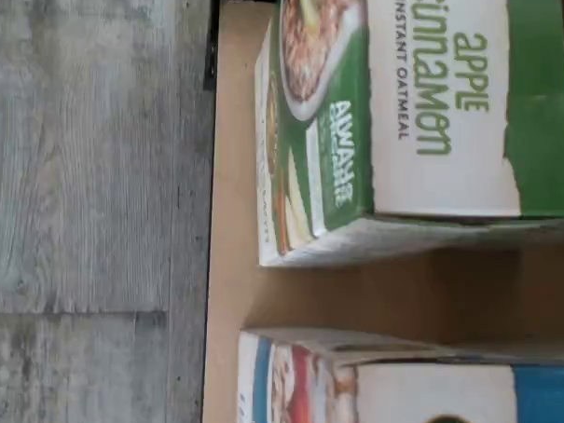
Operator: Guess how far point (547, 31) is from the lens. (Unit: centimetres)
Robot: 16.1 centimetres
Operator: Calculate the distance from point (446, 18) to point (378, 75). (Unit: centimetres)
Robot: 2.6 centimetres
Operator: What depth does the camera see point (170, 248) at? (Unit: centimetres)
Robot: 41.4 centimetres
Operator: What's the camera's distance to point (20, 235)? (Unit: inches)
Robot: 15.8 inches
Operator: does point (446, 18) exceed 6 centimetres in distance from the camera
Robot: Yes
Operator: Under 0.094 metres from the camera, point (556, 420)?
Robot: No
